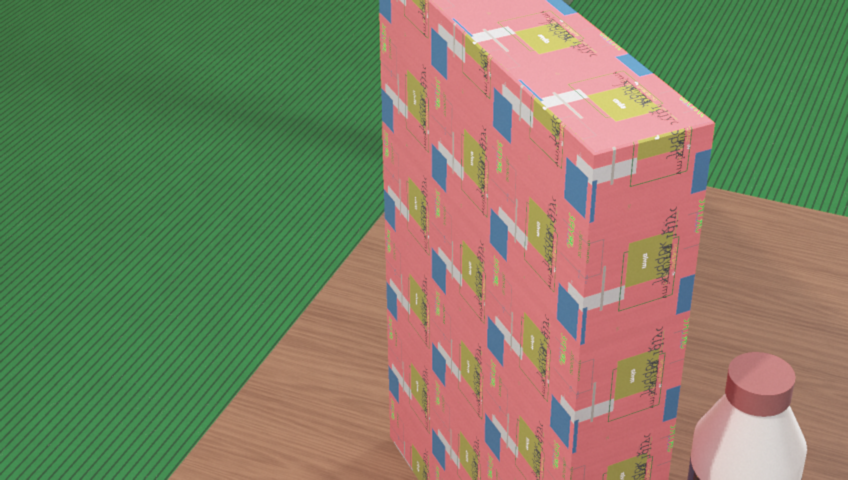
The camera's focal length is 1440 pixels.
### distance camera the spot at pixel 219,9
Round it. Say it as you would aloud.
three hundred sixteen centimetres

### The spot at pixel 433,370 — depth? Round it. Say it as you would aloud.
seventy-two centimetres

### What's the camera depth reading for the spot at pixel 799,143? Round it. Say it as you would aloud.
two hundred sixty-nine centimetres

